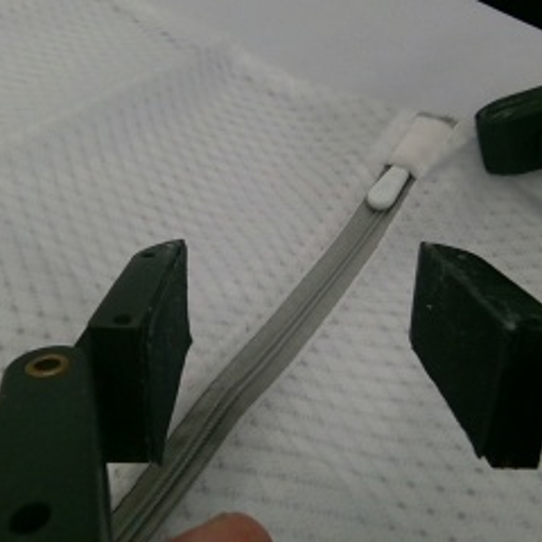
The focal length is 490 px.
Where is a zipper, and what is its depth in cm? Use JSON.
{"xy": [265, 357], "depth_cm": 15.4}
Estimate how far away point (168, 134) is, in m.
0.206
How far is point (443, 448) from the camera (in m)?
0.146
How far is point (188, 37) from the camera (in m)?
0.254
